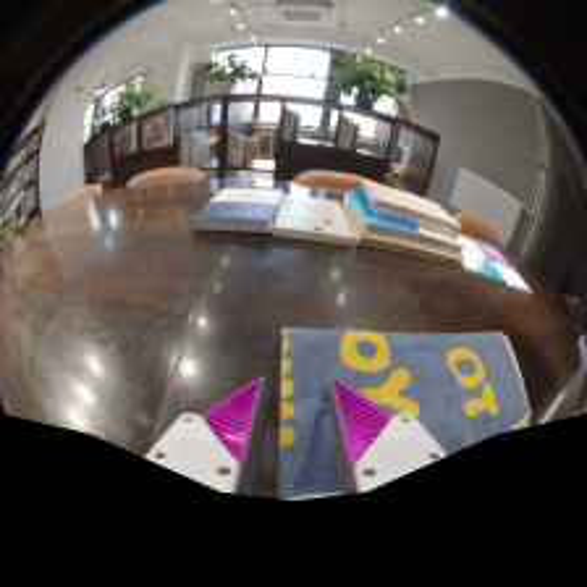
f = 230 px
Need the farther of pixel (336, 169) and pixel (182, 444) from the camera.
Pixel (336, 169)
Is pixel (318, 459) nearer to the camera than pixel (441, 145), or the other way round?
Pixel (318, 459)
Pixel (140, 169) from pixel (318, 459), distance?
Approx. 203.5 cm
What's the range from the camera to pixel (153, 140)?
Approx. 119.5 cm
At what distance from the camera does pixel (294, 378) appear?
Approx. 18.5 cm
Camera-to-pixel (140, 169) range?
Approx. 130.2 cm
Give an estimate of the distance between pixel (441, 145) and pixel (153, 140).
Approx. 441.4 cm
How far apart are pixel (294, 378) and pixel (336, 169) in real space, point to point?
Approx. 146.1 cm
